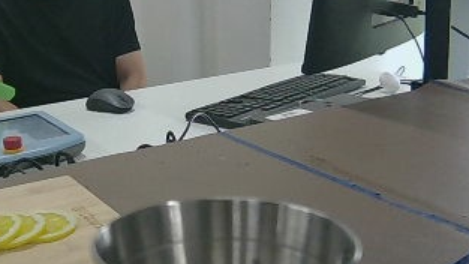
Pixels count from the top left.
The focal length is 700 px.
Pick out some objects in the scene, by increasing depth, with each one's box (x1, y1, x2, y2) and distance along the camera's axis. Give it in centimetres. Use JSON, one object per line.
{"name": "yellow lemon slice", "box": [1, 212, 45, 249], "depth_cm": 55.4}
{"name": "yellow lemon slice", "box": [34, 210, 76, 243], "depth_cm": 56.5}
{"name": "black keyboard", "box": [186, 74, 366, 129], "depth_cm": 131.5}
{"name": "black computer mouse", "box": [85, 88, 135, 114], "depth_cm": 139.7}

